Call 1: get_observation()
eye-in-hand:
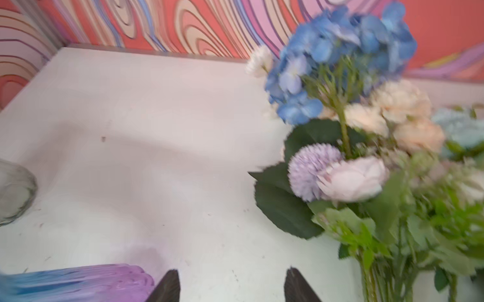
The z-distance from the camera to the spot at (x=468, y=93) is 389 mm.
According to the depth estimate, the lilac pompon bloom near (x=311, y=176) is 232 mm from the camera.
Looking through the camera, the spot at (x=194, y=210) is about 325 mm away.
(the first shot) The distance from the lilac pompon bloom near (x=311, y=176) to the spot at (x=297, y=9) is 330 mm.
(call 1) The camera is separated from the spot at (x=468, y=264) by 157 mm.
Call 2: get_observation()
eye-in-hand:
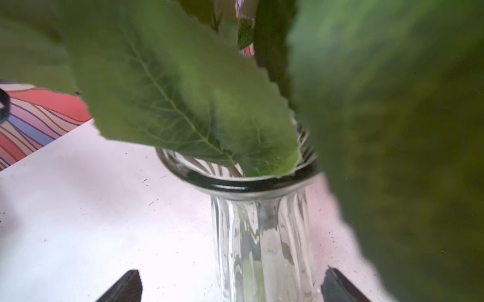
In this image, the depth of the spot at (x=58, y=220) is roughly 342 mm.
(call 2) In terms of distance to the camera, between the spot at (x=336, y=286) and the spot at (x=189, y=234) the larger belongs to the spot at (x=189, y=234).
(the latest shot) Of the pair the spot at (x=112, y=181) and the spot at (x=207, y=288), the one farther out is the spot at (x=112, y=181).
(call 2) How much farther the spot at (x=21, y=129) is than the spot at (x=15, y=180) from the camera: 84 mm.
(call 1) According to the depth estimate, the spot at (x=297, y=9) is 417 mm from the camera.
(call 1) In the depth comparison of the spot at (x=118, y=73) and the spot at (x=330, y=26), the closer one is the spot at (x=330, y=26).
